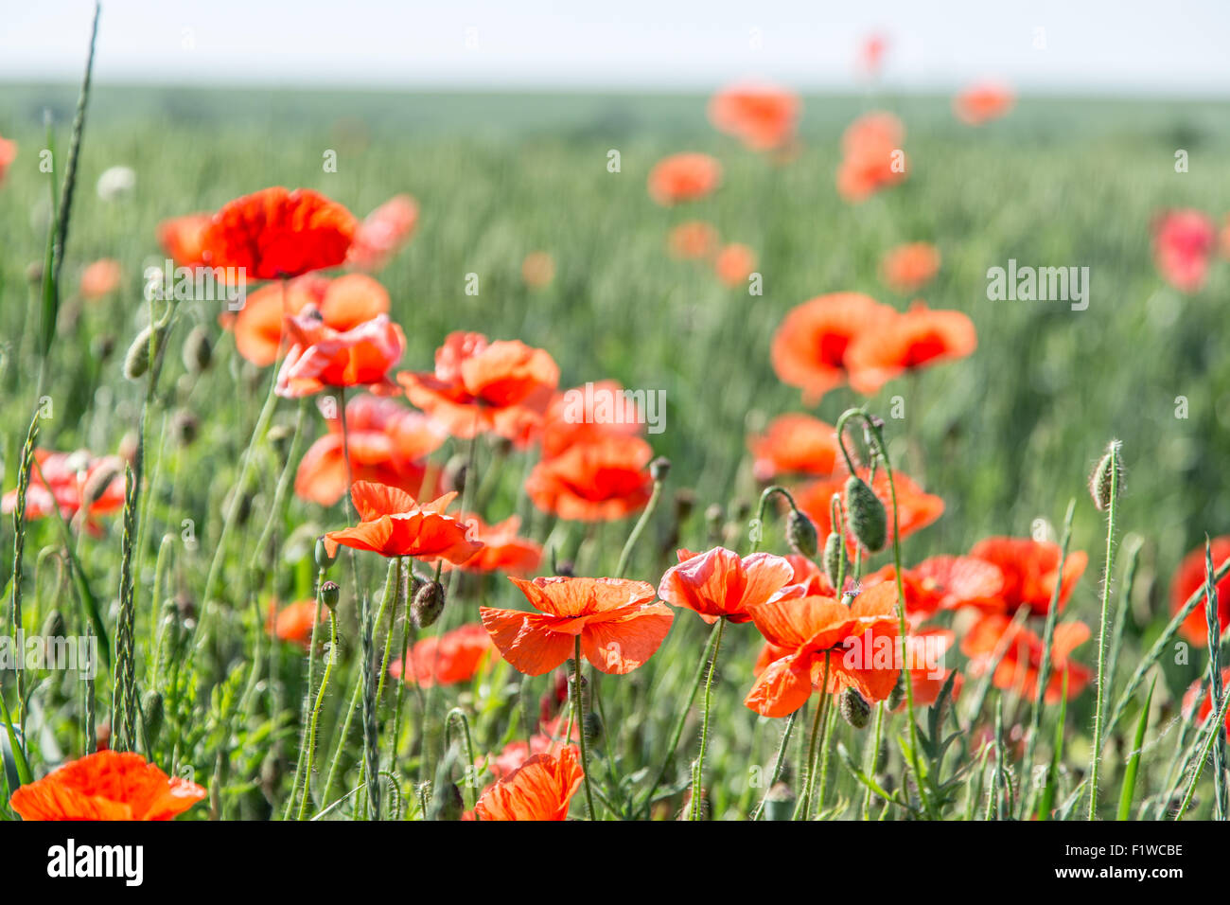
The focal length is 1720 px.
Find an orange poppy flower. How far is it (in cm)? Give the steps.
Position in the image: (107, 790)
Opposite edges: (13, 793), (201, 789)
Apparent size = √((201 - 13)² + (793 - 789)²) = 188 px
Physical size ≈ 6.8 cm
Distance = focal length · physical size / apparent size = 1720 · 6.8 / 188 = 62.2 cm
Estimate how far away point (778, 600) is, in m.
0.687
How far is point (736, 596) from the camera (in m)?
0.710
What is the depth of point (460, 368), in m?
0.906
